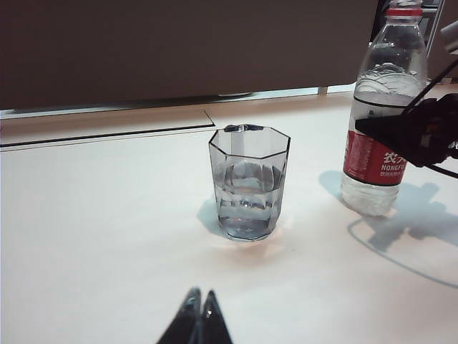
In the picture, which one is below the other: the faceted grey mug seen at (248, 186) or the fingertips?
the fingertips

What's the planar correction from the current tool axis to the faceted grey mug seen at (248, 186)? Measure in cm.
2.0 centimetres to the right, 8.0 centimetres down

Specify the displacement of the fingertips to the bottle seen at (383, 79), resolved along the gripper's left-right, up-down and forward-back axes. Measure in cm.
15.1 centimetres to the right, 0.5 centimetres up, 25.8 centimetres forward

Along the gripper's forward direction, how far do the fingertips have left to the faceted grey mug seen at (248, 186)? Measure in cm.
approx. 19.6 centimetres

